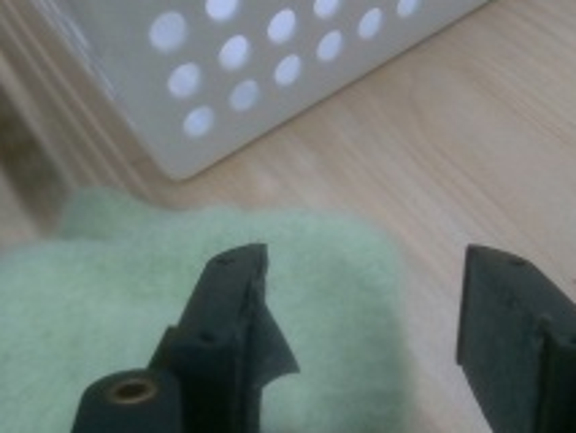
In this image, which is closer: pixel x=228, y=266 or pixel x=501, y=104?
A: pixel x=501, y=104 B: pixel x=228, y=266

B

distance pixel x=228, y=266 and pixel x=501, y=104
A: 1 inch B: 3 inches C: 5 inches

C

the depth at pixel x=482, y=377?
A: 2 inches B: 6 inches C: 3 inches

C

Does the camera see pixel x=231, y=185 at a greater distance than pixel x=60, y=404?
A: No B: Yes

B

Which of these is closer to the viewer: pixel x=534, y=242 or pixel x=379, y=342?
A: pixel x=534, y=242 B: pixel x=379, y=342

B

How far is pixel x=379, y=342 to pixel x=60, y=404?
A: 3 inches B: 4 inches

A

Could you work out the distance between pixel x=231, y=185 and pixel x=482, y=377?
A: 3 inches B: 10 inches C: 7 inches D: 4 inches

D

